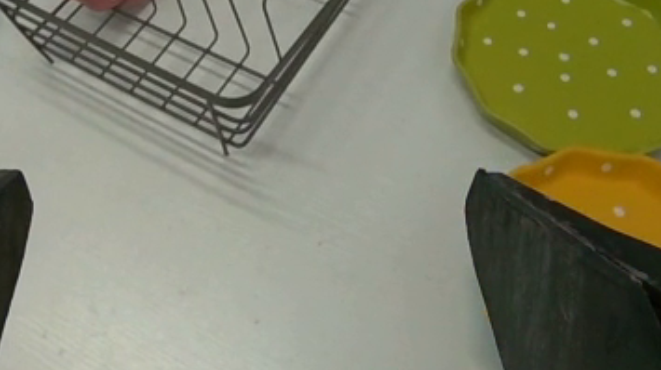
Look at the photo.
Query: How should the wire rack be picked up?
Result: Grip its wire rim gently.
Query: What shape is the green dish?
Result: It is roughly round with a scalloped, many-sided edge.
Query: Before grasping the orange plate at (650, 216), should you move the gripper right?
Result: yes
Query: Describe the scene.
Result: A dark wire rack sits on a white surface at the upper left, with something pinkish-red partly visible in it. On the right are a green plate and an orange plate, both with white dots. Two dark gripper jaws show at the left and right edges.
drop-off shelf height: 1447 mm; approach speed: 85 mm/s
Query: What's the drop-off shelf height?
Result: 1447 mm
